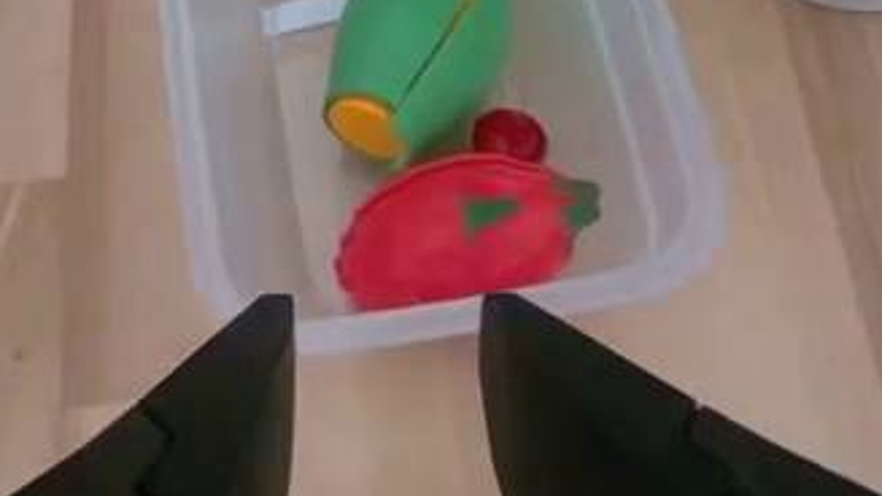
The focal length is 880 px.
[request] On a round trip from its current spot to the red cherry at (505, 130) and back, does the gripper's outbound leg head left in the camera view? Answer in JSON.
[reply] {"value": "no"}
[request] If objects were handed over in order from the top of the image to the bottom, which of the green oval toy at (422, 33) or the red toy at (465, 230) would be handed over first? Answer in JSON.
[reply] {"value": "the green oval toy"}
